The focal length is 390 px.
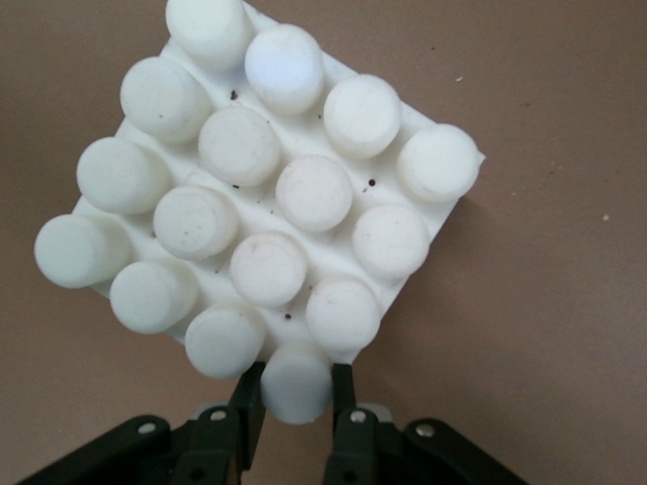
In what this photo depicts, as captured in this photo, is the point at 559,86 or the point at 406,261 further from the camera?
the point at 559,86

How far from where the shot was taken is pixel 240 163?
131mm

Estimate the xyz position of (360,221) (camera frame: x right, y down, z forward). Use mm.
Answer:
(12, -8, 133)

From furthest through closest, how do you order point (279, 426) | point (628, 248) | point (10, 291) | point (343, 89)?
1. point (10, 291)
2. point (279, 426)
3. point (628, 248)
4. point (343, 89)

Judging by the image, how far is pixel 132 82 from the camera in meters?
0.128

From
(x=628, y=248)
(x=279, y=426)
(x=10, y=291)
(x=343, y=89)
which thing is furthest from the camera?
(x=10, y=291)

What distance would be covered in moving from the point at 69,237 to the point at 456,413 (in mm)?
192

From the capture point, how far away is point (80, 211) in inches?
5.78

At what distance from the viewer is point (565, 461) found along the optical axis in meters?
0.193

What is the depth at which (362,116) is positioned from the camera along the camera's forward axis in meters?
0.126

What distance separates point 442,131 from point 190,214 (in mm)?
88

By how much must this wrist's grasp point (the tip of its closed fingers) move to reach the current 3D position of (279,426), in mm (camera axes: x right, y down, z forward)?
(-15, 40, 49)

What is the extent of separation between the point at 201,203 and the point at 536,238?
0.158m

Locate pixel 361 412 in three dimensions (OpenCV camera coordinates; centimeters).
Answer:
(1.1, 5.1, 11.7)

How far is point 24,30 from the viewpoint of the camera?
0.230 metres

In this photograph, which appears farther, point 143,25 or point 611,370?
point 143,25

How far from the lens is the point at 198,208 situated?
5.27 inches

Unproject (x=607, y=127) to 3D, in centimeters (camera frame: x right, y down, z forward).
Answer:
(13.6, -5.6, 18.7)

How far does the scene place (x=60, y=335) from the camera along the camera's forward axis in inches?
9.08

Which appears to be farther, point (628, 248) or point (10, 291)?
point (10, 291)

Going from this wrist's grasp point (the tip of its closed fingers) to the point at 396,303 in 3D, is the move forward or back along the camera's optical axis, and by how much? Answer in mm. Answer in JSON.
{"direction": "forward", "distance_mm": 39}

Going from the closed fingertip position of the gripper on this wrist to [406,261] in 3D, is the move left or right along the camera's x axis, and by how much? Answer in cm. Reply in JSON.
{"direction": "right", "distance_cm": 3.8}

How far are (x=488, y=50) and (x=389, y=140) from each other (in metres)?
0.108

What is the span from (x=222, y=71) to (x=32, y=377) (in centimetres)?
22.1

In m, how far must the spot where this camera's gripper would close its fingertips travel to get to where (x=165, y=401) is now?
0.104

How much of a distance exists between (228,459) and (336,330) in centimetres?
5.4

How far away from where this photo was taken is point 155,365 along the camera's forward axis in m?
0.222
